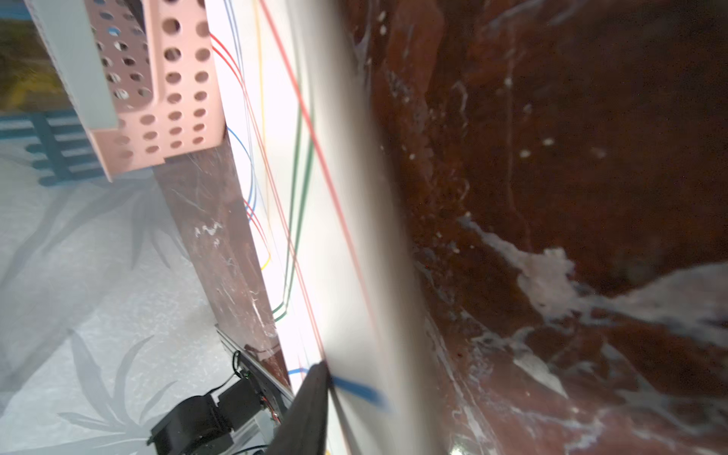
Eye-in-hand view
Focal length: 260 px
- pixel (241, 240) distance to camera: 28.8 centimetres
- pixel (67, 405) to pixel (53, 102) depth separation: 10.8 centimetres
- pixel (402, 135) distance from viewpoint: 9.8 centimetres
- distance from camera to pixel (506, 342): 9.5 centimetres
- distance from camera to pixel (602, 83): 5.9 centimetres
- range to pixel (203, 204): 35.8 centimetres
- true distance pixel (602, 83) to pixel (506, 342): 8.0 centimetres
